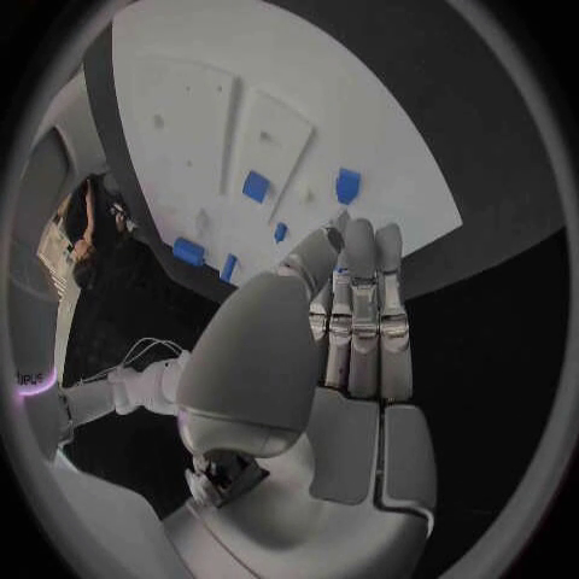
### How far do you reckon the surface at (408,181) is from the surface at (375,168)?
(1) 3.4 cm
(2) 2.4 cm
1

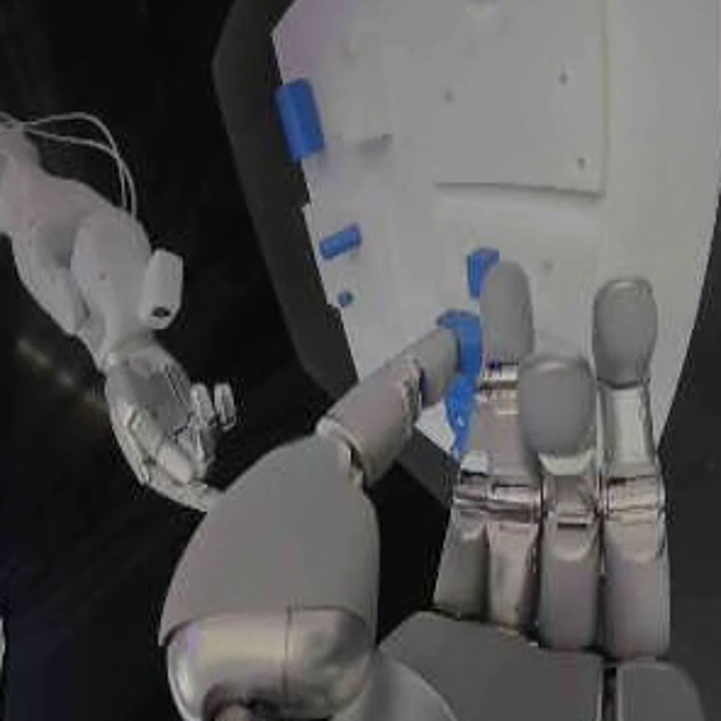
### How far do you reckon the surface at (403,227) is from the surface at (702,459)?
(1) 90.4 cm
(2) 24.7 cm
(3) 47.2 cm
2

